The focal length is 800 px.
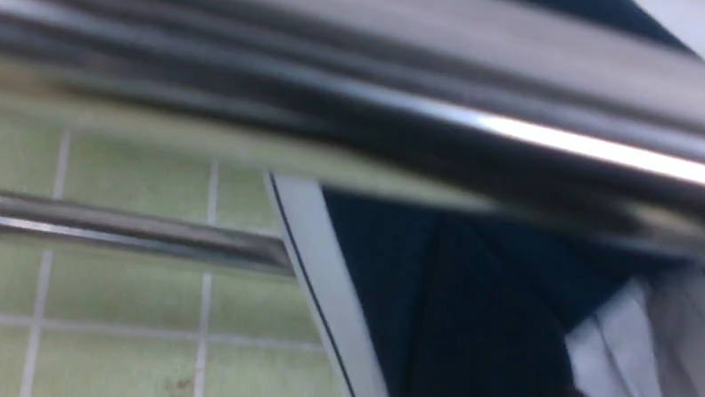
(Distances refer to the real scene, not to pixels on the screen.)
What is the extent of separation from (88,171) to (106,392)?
75 mm

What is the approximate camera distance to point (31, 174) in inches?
10.29

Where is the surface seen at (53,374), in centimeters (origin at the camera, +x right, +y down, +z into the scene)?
(-8.7, 5.1, 23.5)

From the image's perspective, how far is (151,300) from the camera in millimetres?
255

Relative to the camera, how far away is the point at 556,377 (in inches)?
4.96

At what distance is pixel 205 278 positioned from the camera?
0.265 metres

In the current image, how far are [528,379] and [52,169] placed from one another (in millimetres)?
189

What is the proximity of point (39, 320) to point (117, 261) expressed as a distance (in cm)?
3.0

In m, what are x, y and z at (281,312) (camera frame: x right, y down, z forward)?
(-0.024, 0.039, 0.270)

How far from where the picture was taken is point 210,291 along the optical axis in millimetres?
264

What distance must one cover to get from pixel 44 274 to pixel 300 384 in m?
0.087

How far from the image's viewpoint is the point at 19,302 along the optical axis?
24.0cm

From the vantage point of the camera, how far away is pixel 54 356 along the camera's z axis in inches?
9.33

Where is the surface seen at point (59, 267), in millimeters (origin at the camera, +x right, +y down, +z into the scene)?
(-90, 21, 249)

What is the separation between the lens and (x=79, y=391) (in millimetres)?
235

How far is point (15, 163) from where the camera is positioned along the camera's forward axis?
261 millimetres
